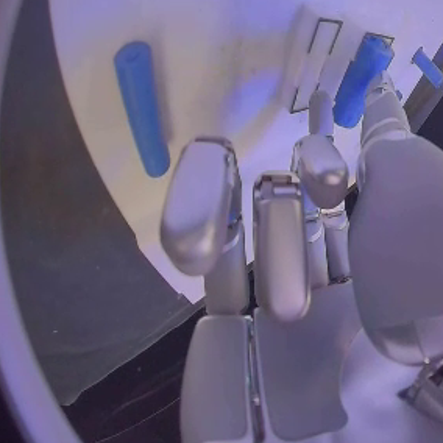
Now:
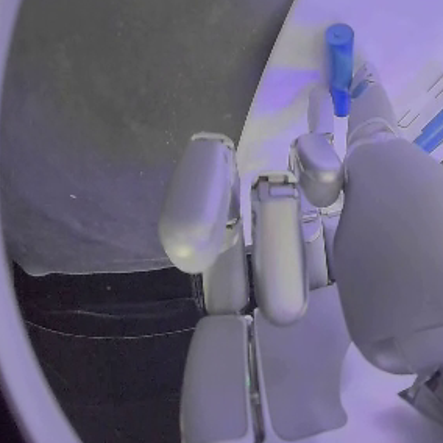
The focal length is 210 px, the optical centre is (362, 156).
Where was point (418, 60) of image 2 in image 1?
[274, 28]
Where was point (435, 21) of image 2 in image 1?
out of view
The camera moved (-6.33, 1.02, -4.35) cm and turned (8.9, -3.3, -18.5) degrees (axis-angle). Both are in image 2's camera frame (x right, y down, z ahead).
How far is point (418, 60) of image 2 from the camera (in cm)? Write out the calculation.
In image 1: (274, 28)
Lens distortion: too large to triangulate
Depth ≈ 14.4 cm
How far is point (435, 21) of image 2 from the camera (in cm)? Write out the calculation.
In image 1: out of view, so can't triangulate
Depth ≈ 12.2 cm
